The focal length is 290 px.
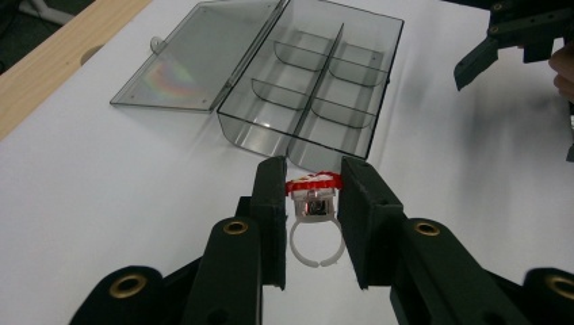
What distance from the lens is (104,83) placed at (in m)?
0.303

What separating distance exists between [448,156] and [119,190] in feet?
0.967

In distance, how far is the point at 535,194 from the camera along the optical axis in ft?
0.845

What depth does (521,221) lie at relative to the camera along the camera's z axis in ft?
0.802

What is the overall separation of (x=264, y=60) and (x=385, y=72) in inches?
4.71

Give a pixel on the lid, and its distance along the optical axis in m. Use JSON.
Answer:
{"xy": [195, 57], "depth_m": 0.323}

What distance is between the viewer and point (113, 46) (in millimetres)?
330

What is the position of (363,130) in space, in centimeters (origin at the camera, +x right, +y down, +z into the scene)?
(7.2, -3.0, 27.9)

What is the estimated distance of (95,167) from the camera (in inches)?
10.04

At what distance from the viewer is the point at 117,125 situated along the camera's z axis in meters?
0.277

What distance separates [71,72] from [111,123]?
0.123m

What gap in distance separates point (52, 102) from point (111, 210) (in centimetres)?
14.4

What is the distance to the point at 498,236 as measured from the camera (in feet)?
0.780

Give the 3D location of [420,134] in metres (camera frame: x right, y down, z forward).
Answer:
(0.129, -0.027, 0.285)

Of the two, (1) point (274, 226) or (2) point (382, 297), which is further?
(2) point (382, 297)

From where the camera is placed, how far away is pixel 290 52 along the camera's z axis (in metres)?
0.308

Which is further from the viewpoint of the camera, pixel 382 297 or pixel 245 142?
pixel 245 142

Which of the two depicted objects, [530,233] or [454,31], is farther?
[454,31]

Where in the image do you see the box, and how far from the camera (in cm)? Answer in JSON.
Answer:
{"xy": [318, 81], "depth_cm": 28.4}
